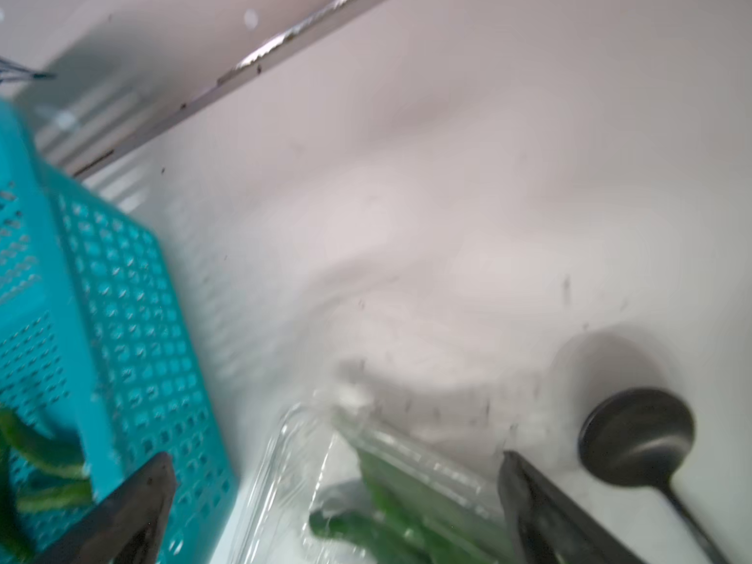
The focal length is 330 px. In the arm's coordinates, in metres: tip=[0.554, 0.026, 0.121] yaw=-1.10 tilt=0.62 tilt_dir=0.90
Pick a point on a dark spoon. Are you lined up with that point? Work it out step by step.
Dark spoon: pixel (635, 433)
Going straight down, the gripper lands at: (388, 390)
Error right in the image ≈ 0.111 m
Error up in the image ≈ -0.006 m
Image right, in the arm's axes = (cos(yaw), sin(yaw)) = (cos(-1.10), sin(-1.10)) = (0.454, -0.891)
Image up, in the arm's axes = (-sin(yaw), cos(yaw)) = (0.891, 0.454)
Move = error right × image right + error up × image up = 0.111 × (0.454, -0.891) + (-0.006) × (0.891, 0.454) = (0.045, -0.102) m
Target = tip + move = (0.554, 0.026) + (0.045, -0.102) = (0.599, -0.076) m
Length of the move = √(0.045² + (-0.102)²) = 0.111 m
Lined up (within 0.02 m)? 0.111 ≥ 0.02, so no
